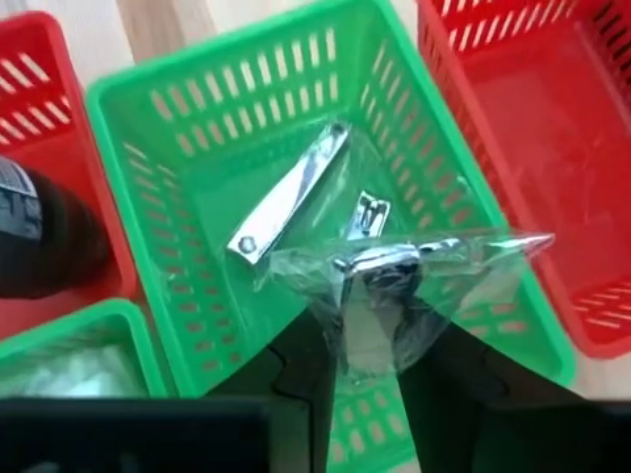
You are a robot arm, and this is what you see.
Measured along the approach axis, the fingertips are short of the red tray seen at (592, 86) by 12.4 centimetres.
The lateral shift required before the jaws line up with the small dark bottle seen at (4, 235) is 10.4 centimetres to the left.
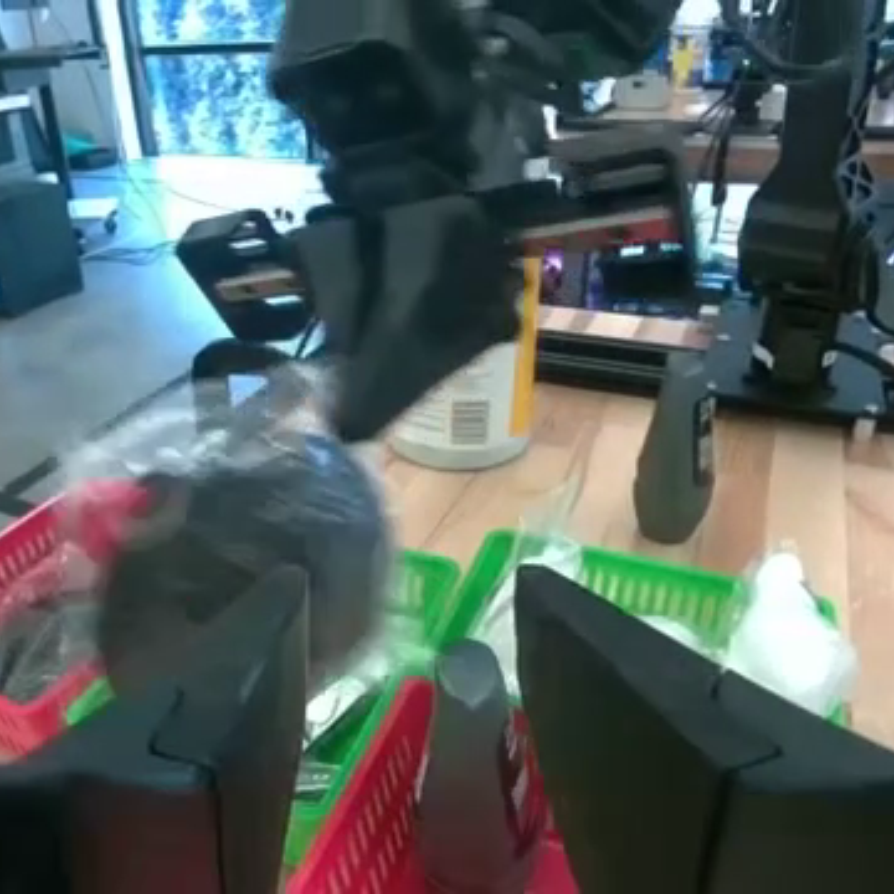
Measured along the approach axis, the fingertips are short of the green tray seen at (430, 574) by 24.4 centimetres.
The lateral shift required before the jaws line up with the green tray seen at (430, 574) is 2.7 centimetres to the right.
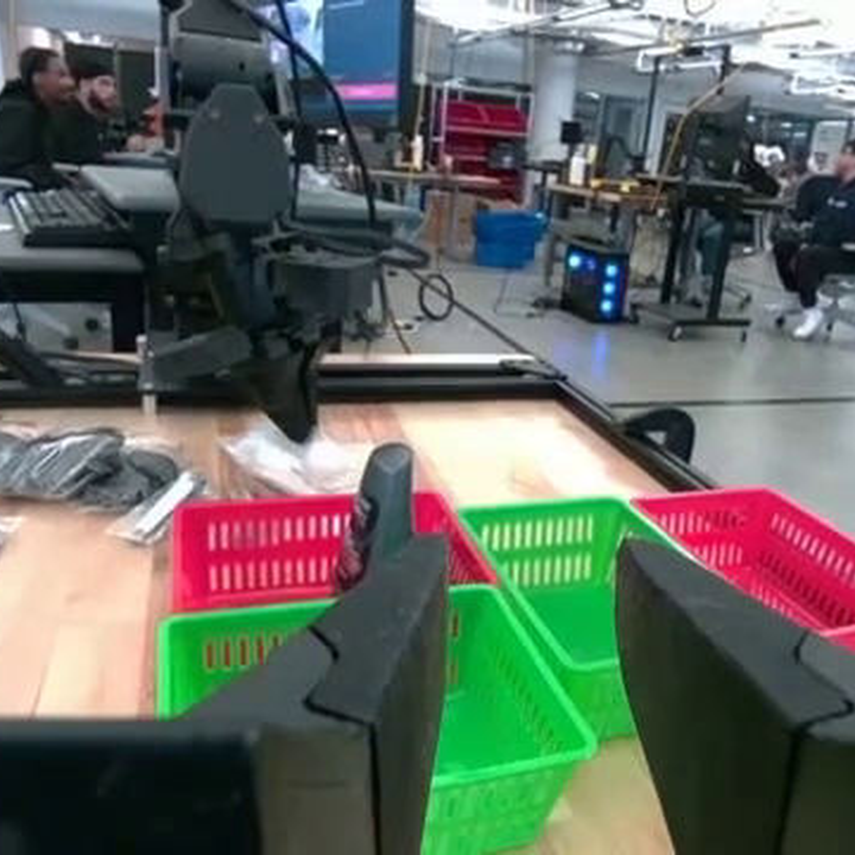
Measured along the approach axis, the fingertips are short of the green tray seen at (514, 739) by 17.5 centimetres.
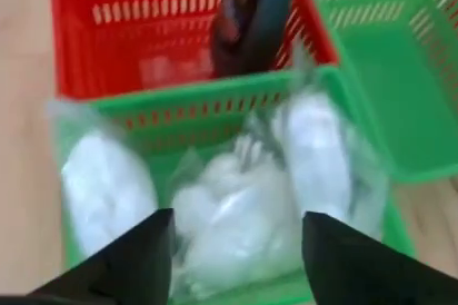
Measured along the approach axis, the fingertips are short of the green tray seen at (454, 102) by 15.6 centimetres.
